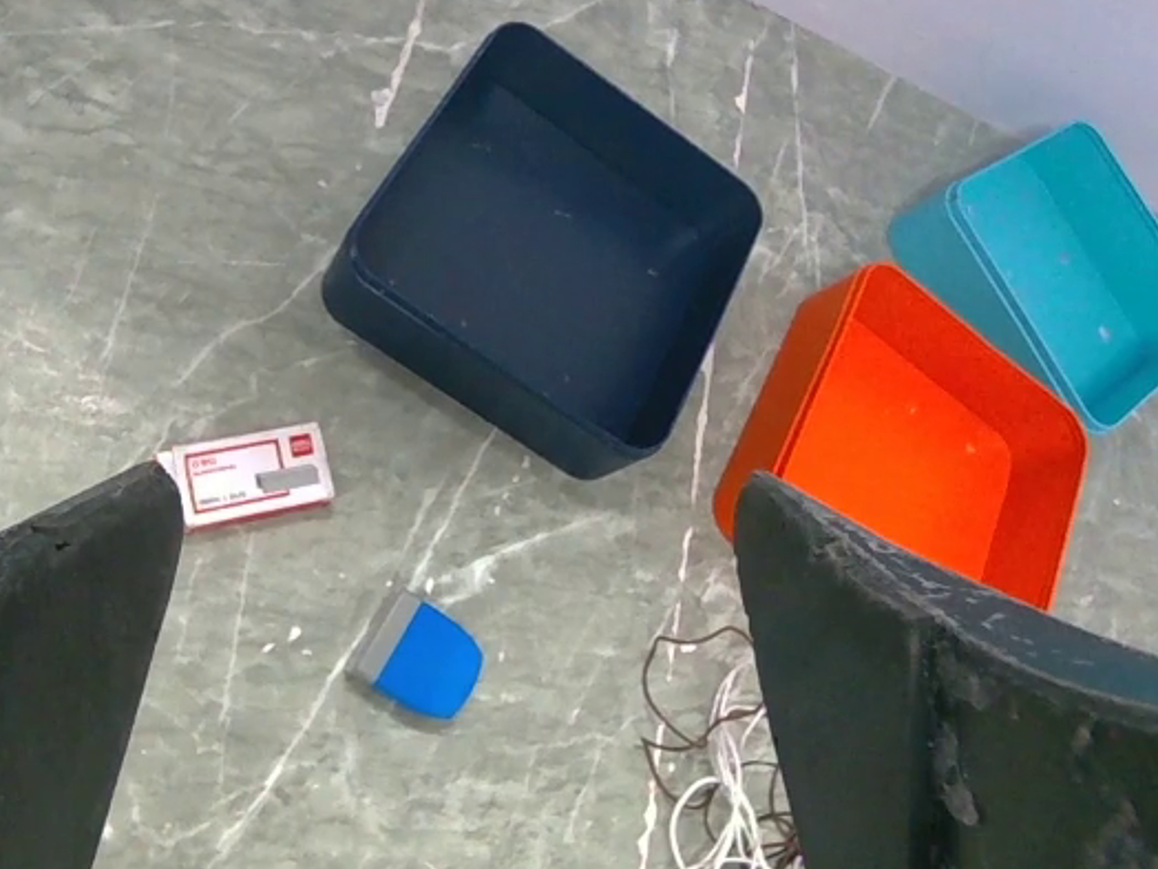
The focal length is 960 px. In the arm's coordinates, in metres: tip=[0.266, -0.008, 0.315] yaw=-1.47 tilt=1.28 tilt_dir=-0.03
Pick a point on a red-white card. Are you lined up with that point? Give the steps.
Red-white card: at (257, 474)
Going straight down, the gripper lands at: (212, 634)
Error right in the image ~ 0.010 m
Error up in the image ~ 0.068 m
Image right, in the arm's axes = (cos(yaw), sin(yaw)) = (cos(-1.47), sin(-1.47)) = (0.101, -0.995)
Image up, in the arm's axes = (-sin(yaw), cos(yaw)) = (0.995, 0.101)
Move = error right * image right + error up * image up = 0.010 * (0.101, -0.995) + 0.068 * (0.995, 0.101) = (0.069, -0.003) m
Goal = tip + move = (0.266, -0.008) + (0.069, -0.003) = (0.335, -0.011) m
Length of the move = sqrt(0.069**2 + (-0.003)**2) = 0.069 m
Lined up (within 0.02 m)? 0.069 >= 0.02, so no
